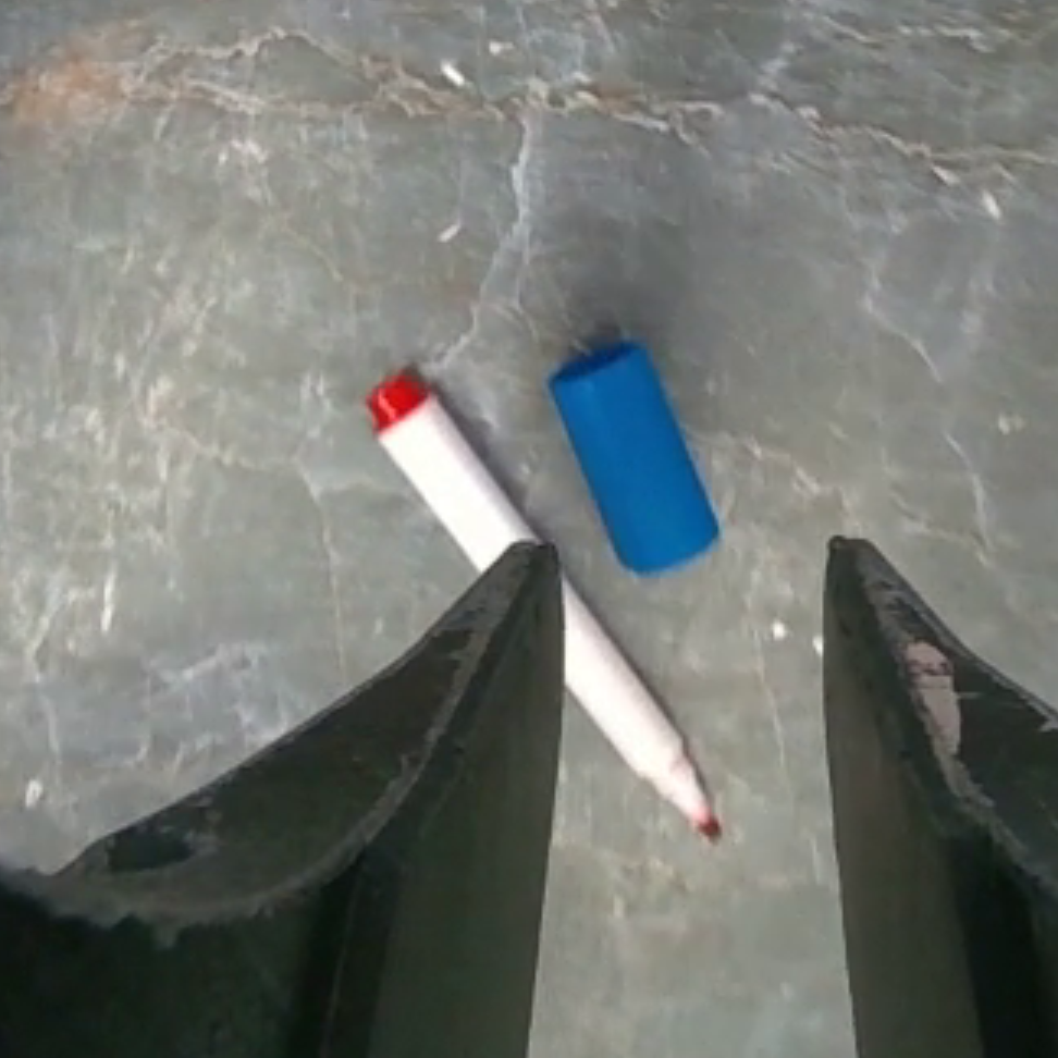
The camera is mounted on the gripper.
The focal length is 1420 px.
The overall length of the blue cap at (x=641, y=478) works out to 3.2 cm.
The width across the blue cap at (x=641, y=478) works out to 1.5 cm.
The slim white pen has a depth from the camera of 19.7 cm.
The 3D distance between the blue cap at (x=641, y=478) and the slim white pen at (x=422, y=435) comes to 3.1 cm.
